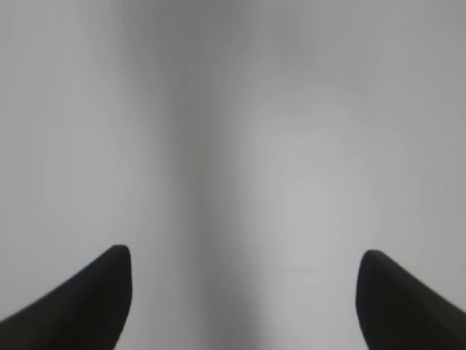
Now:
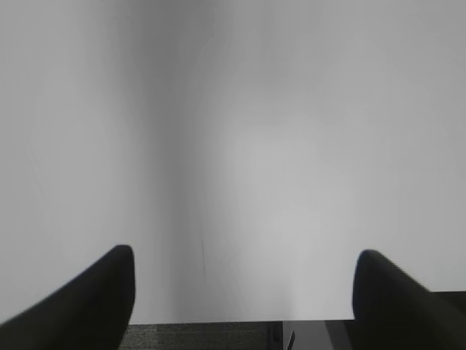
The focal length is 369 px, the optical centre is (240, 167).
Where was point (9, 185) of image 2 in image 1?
hidden
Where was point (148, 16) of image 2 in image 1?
[177, 169]
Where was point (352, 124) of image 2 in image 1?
hidden
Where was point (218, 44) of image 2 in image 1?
[246, 195]
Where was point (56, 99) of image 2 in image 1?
[87, 242]
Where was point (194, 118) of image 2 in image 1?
[222, 262]
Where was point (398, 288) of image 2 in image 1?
on the gripper
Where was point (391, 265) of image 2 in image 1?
on the gripper
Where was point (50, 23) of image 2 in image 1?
[81, 174]
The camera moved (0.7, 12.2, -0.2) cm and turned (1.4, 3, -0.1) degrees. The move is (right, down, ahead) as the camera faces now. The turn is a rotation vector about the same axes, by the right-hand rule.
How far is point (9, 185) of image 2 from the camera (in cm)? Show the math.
Match in image 1: hidden, so can't triangulate
Estimated depth ≈ 31.2 cm
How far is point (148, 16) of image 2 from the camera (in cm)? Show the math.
Match in image 1: (177, 169)
Lens distortion: small
Without the rotation = (177, 169) rotated by (-1.4, -3, 0.1) degrees = (157, 178)
Parallax in y = 178 - 16 = 162 px
Pixels from centre = 178 - 167 = 11 px
Depth = (focal length · move down - pixels from centre · move ahead) / parallax = (369 · 12.2 - 11 · (-0.2)) / 162 = (4501.8 - (-2.2)) / 162 = 4504 / 162 = 27.8 cm
